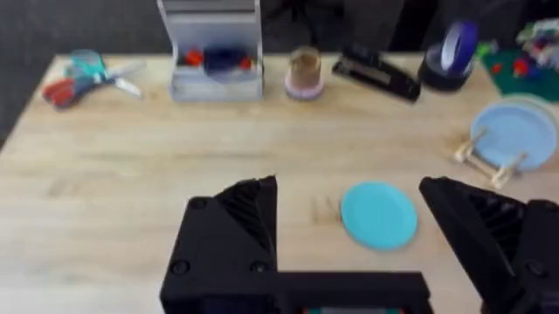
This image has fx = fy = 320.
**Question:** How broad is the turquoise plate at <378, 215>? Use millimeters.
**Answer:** 116

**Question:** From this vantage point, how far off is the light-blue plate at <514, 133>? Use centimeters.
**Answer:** 49.0

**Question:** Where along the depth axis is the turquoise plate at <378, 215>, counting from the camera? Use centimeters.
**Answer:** 49.5

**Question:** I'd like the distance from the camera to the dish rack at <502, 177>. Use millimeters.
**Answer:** 519

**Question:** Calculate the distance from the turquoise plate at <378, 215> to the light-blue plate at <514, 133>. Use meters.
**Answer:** 0.243

